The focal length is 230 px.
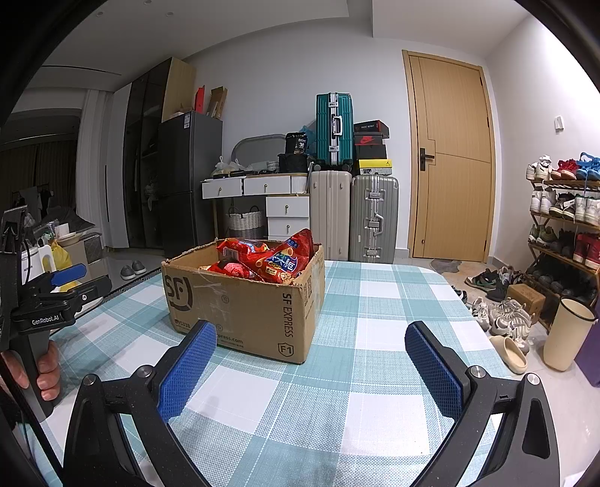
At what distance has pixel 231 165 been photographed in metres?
2.010

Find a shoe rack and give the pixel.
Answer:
[563, 225]

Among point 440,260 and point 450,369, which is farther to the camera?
point 440,260

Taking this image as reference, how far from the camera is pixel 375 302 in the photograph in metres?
0.408

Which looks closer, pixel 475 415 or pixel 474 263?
pixel 475 415

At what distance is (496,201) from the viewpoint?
1858 mm

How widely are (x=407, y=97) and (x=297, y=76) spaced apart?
1.156 metres

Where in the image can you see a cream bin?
(566,333)

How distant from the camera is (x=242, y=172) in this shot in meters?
1.866

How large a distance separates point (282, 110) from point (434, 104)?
5.204 ft

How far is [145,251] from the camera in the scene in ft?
7.428

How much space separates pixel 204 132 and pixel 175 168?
0.448 meters

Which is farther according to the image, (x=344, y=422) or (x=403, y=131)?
(x=403, y=131)

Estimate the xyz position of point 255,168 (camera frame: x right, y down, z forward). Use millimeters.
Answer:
(-541, -881, 2086)

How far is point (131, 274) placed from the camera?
62.38 inches

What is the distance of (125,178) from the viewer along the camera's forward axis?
2.039 meters

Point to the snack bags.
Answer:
(274, 259)

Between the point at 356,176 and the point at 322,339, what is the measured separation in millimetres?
1642

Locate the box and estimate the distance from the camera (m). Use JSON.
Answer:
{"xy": [244, 296], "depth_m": 0.243}

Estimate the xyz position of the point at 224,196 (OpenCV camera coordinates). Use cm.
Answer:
(-75.1, -54.5, 185.0)

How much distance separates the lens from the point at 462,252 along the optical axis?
6.954 feet
